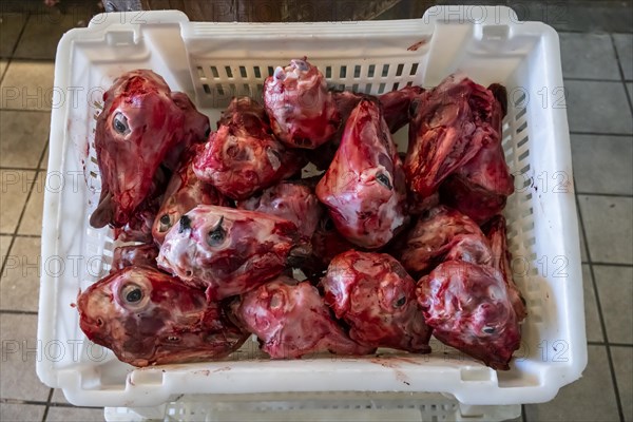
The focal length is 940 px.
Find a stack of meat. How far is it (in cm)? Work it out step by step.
Position in the image: (305, 226)
Edge pixels: (93, 223), (504, 223)
Apparent span = 504 − 93 = 411 px
Real span ≈ 53.6 cm
Depth = focal length × real span ÷ apparent span = 940 × 53.6 ÷ 411 = 122.6 cm
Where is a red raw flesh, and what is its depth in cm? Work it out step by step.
Position in the image: (155, 320)
Edge pixels: (77, 301), (244, 339)
Apparent span = √((244 − 77)² + (339 − 301)²) = 171 px
Real span ≈ 21.5 cm
Depth = focal length × real span ÷ apparent span = 940 × 21.5 ÷ 171 = 118.2 cm
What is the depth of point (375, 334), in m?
1.193
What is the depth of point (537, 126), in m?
1.303
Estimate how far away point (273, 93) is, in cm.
122.3
